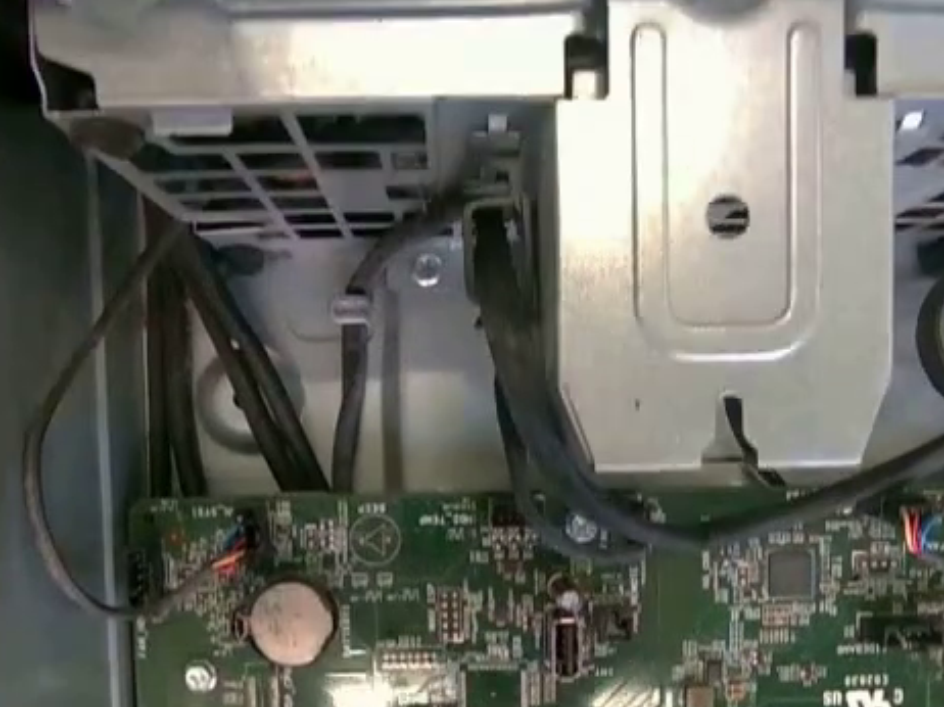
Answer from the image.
With one ping from a sonar on the camera, would it pick up the echo off the coin battery near (293, 618) before the one off the grey metal drive cage? No
Turn the image upside down: which of the coin battery near (293, 618) or the grey metal drive cage would now appear higher? The coin battery
If I put my fingers on the left side of the grey metal drive cage, from the camera's view, are they between the grey metal drive cage and the coin battery near (293, 618)? Yes
Measuring how far the coin battery near (293, 618) is from the grey metal drive cage, with the tape's end hooked on the coin battery near (293, 618), which way does the tape run across the photo: left or right? Right
Judging sizes from this photo as if everything were the same distance away, would you underestimate or overestimate the size of the coin battery near (293, 618) relative to the grey metal drive cage? Underestimate
